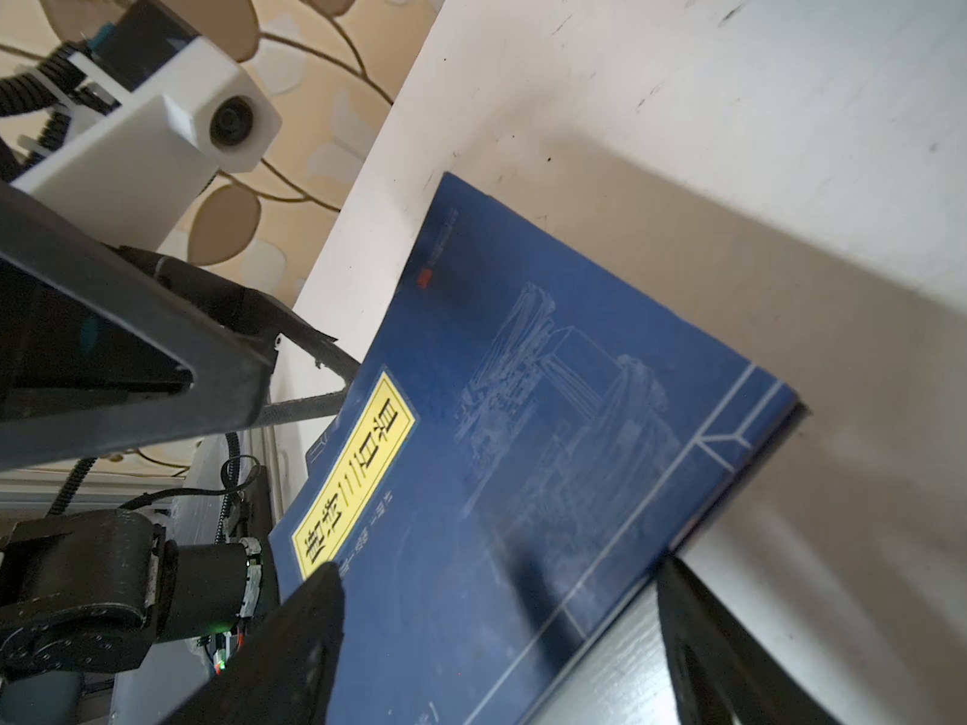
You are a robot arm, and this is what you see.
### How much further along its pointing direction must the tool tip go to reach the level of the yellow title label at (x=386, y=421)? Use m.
I'd say 0.072 metres.

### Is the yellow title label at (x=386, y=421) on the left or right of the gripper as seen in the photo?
Left, as far as I can tell.

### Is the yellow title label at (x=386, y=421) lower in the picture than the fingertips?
No.

